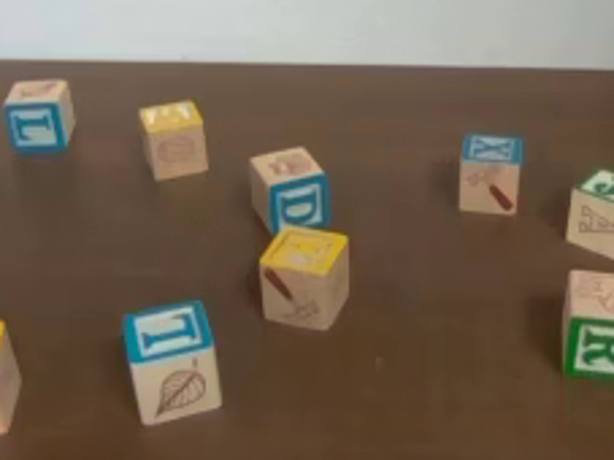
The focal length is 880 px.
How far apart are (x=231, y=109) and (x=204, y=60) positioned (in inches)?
3.20

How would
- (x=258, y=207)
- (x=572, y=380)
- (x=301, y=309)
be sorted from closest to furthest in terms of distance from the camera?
(x=572, y=380)
(x=301, y=309)
(x=258, y=207)

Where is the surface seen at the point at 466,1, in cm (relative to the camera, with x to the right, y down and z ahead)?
(11.1, -15.8, 59.1)

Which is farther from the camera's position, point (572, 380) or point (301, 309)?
point (301, 309)

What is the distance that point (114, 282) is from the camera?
0.42 metres

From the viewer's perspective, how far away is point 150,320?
348 mm

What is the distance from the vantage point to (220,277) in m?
0.42

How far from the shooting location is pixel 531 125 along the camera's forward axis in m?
0.54

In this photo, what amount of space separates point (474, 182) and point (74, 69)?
0.33 metres

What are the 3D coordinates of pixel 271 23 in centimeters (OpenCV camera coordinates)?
(-2.3, -14.6, 61.6)

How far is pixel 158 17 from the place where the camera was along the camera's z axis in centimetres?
62.3

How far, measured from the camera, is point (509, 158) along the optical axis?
1.442 feet

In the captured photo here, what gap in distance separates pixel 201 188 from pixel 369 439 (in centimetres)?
20.6

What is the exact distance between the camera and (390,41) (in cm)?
61.4

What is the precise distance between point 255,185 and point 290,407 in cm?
13.4

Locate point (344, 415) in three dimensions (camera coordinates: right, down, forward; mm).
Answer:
(16, 71, 344)

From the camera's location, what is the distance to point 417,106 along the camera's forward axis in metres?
0.57

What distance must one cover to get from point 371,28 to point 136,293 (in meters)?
0.28

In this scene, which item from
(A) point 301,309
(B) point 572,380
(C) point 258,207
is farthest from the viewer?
(C) point 258,207

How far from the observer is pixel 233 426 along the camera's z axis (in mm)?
343

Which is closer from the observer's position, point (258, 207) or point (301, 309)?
point (301, 309)

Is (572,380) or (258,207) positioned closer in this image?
(572,380)

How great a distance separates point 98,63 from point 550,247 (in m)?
0.37
